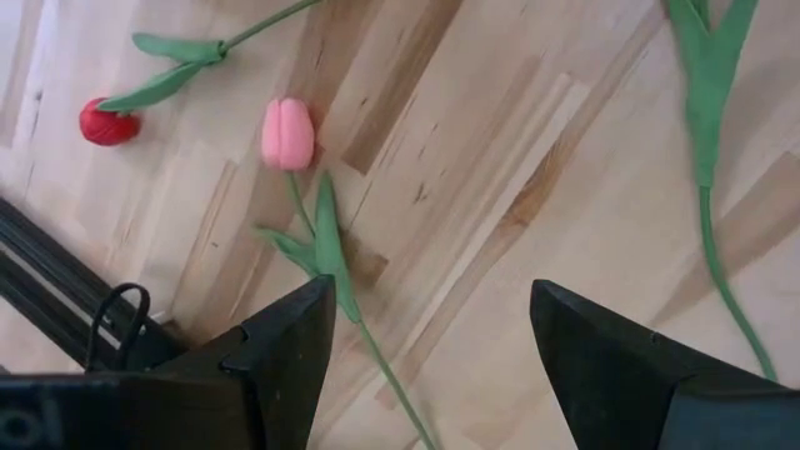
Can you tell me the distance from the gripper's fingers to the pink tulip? 0.181 metres
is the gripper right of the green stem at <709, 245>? no
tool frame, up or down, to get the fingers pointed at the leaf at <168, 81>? up
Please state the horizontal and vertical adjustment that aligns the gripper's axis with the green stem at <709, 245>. right by 0.155 metres, down by 0.027 metres
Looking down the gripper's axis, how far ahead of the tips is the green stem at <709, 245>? 0.105 metres
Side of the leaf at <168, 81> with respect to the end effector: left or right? left
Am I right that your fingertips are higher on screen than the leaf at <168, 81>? no
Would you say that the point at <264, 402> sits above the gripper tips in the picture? no
